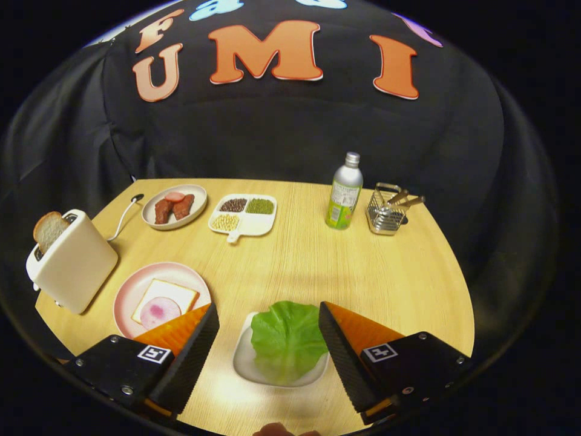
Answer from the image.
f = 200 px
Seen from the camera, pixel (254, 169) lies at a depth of 741 mm.
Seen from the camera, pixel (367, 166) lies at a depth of 613 mm.
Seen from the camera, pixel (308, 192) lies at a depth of 603 mm.
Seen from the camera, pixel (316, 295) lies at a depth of 320 mm.
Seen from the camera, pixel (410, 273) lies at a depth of 348 mm.
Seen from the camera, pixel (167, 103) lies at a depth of 570 mm.
